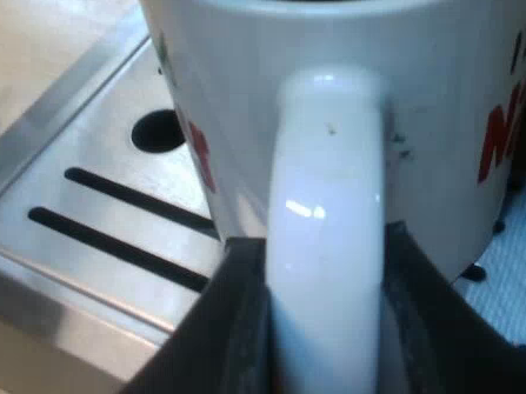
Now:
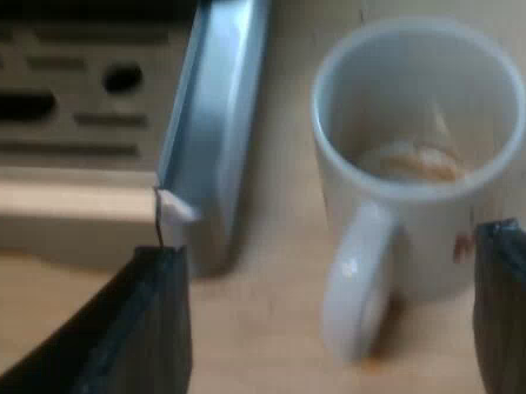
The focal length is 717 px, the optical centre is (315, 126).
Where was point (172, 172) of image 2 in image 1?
out of view
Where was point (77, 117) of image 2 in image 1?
out of view
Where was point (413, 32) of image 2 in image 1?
out of view
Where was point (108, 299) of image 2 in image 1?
on the gripper
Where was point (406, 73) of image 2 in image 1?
out of view
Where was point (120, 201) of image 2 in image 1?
out of view
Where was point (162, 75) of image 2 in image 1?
out of view
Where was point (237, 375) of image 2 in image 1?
out of view
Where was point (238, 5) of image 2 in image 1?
out of view
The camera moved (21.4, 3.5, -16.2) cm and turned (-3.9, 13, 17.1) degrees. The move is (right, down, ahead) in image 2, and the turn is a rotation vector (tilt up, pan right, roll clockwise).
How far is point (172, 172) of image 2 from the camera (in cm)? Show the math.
Same point in image 1: out of view, so can't triangulate
Depth by eye: about 30.9 cm
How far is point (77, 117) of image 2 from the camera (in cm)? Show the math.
Same point in image 1: out of view, so can't triangulate
Depth by eye: about 32.8 cm
